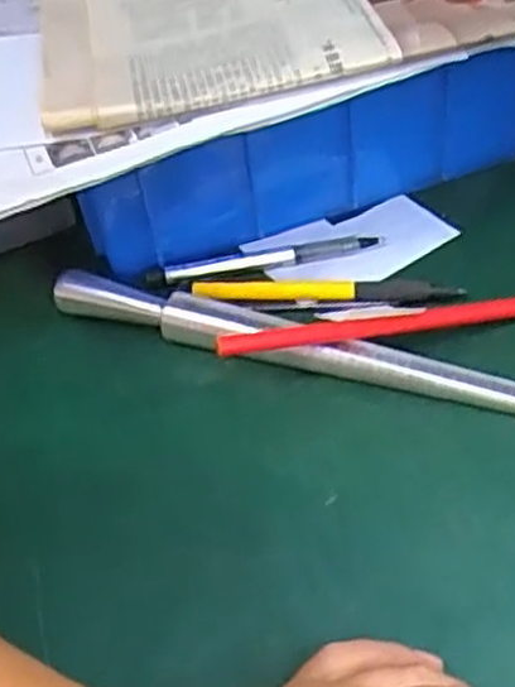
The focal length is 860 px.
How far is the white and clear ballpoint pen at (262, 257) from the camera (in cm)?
45.1
